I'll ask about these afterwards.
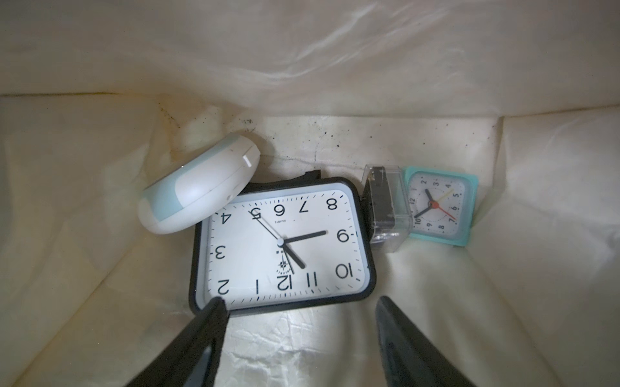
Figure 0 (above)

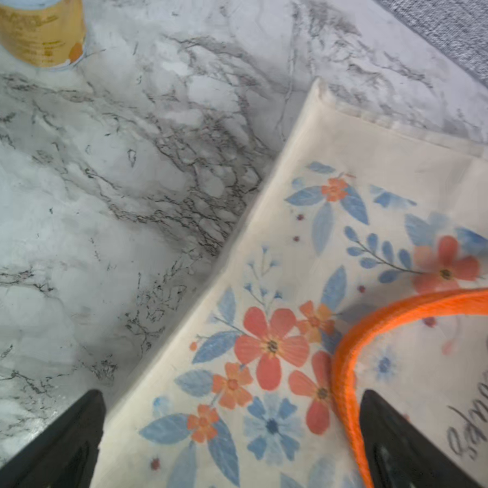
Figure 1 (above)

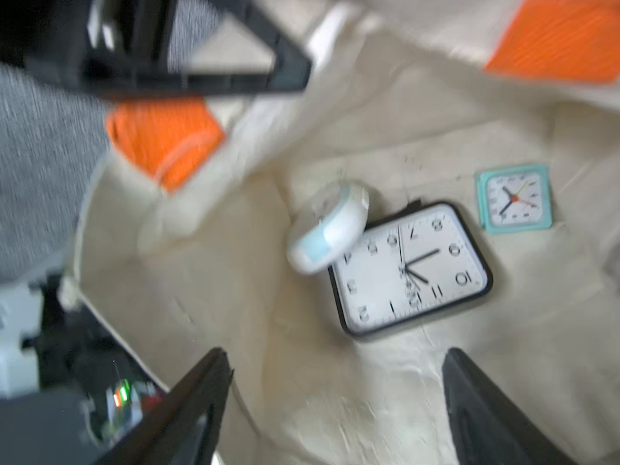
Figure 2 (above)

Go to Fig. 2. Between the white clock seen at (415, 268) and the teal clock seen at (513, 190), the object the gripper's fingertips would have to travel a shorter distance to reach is the white clock.
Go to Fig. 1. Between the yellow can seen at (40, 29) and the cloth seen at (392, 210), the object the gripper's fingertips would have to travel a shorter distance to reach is the cloth.
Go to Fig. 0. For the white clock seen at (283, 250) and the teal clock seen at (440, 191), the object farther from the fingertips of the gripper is the teal clock.
